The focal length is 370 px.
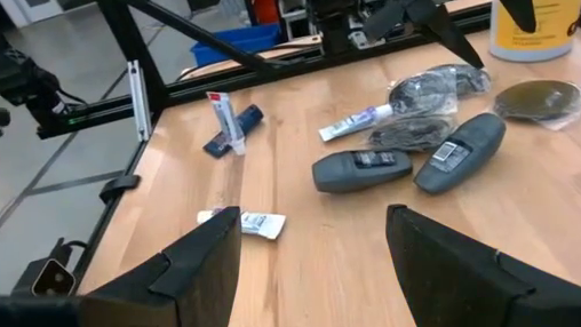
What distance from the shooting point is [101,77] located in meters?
3.451

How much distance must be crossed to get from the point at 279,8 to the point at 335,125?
7.365ft

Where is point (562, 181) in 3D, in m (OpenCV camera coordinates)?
(0.263, 0.017, 0.366)

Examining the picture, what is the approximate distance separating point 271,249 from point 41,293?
0.762 ft

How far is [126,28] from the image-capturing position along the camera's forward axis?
623 millimetres

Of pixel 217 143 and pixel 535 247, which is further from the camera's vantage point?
pixel 217 143

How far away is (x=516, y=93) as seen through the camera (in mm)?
481

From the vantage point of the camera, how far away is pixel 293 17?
2.395m

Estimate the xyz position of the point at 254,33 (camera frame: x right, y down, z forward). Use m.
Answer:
(-0.241, -0.862, 2.433)

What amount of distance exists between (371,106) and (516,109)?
0.575 feet

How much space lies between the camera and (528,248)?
0.320 m

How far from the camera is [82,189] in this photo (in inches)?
84.88

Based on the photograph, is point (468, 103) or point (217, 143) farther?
point (217, 143)

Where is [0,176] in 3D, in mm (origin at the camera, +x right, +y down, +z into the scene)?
(-2080, 94, 2550)

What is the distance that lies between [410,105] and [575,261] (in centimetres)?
27.4

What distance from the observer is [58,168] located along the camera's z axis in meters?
2.428

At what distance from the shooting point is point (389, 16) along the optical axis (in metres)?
0.321

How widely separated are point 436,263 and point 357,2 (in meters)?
0.625

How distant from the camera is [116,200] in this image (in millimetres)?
521

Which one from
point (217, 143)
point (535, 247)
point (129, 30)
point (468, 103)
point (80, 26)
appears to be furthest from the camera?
point (80, 26)

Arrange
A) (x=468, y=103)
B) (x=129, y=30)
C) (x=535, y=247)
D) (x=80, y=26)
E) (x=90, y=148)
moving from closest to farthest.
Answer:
(x=535, y=247), (x=468, y=103), (x=129, y=30), (x=90, y=148), (x=80, y=26)

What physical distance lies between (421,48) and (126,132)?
2.435m
